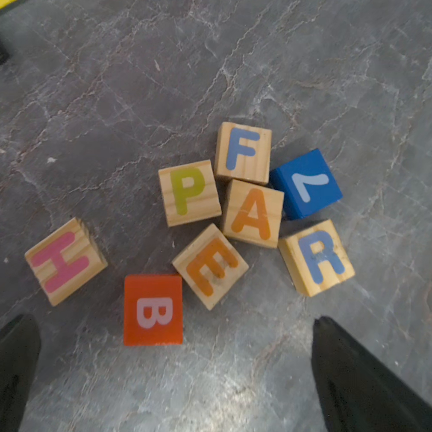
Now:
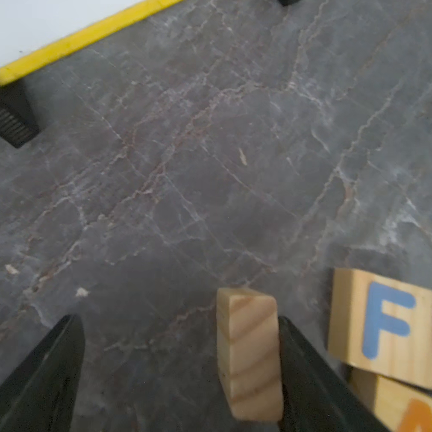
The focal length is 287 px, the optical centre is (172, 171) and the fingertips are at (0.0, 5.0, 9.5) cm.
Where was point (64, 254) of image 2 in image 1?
[36, 137]
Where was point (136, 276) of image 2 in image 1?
[87, 146]
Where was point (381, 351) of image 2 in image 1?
[237, 165]
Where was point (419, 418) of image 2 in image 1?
[255, 198]
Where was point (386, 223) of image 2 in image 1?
[253, 100]
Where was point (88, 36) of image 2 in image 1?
out of view
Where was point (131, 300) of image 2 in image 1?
[85, 161]
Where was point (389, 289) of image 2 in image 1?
[244, 131]
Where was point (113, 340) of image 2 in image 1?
[75, 186]
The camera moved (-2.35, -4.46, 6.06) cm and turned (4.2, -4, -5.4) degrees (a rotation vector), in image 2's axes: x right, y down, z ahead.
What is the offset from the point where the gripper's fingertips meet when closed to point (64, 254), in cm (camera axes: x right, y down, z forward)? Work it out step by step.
In image 1: (36, 137)
Lens distortion: small
With the camera's turn undone = (36, 137) rotated by (-4.2, 4, 5.4) degrees = (63, 148)
Shift in y = 148 - 254 = -106 px
Pixels from centre = 148 - 171 = -23 px
Depth = (focal length * move down - pixels from centre * move ahead) / shift = (287 * (-4.46) - (-23) * 6.06) / (-106) = (-1280.02 - (-139.38)) / (-106) = -1140.64 / (-106) = 10.8 cm
Right of the camera ≈ -4.1 cm
Down from the camera ≈ 2.9 cm
Offset = (right, down, depth) - fingertips = (-4.1, 2.9, 10.8) - (0.0, 5.0, 9.5) = (-4.1, -2.1, 1.3) cm
Between the fingers? no
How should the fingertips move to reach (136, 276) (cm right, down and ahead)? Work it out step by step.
In image 1: (87, 146)
Lens distortion: small
With the camera's turn undone = (87, 146) rotated by (-4.2, 4, 5.4) degrees = (110, 161)
Shift in y = 161 - 276 = -115 px
Pixels from centre = 161 - 171 = -10 px
Depth = (focal length * move down - pixels from centre * move ahead) / shift = (287 * (-4.46) - (-10) * 6.06) / (-115) = (-1280.02 - (-60.6)) / (-115) = -1219.42 / (-115) = 10.6 cm
Right of the camera ≈ -1.3 cm
Down from the camera ≈ 3.6 cm
Offset = (right, down, depth) - fingertips = (-1.3, 3.6, 10.6) - (0.0, 5.0, 9.5) = (-1.3, -1.4, 1.1) cm
Between the fingers? no
